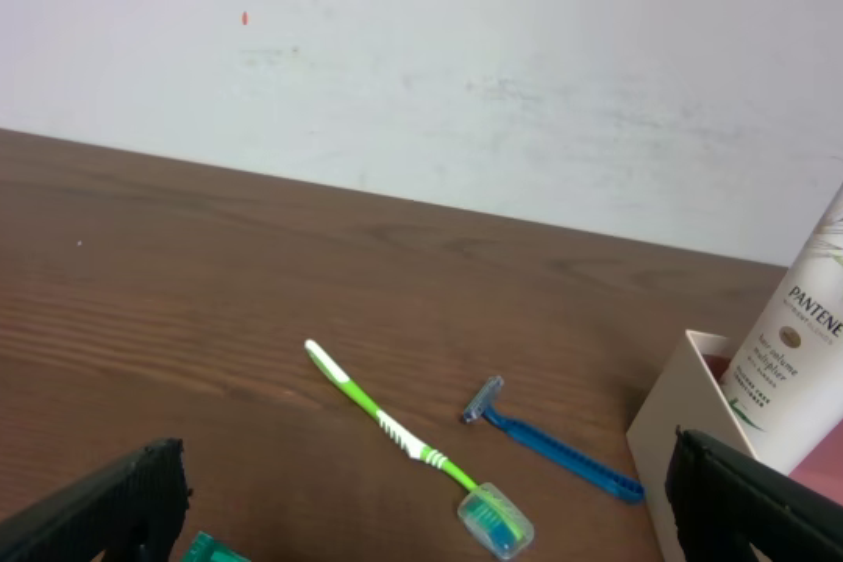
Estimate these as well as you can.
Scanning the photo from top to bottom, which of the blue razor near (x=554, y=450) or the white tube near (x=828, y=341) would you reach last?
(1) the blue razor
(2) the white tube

(1) the blue razor

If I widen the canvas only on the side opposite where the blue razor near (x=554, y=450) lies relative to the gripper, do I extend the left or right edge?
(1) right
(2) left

(2) left

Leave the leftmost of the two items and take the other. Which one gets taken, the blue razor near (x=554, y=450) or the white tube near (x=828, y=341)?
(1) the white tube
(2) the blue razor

(1) the white tube

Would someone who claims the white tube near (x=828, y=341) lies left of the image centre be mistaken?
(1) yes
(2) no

(1) yes

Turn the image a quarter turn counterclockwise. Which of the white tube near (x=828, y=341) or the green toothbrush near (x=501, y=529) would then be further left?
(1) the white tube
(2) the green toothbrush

(1) the white tube

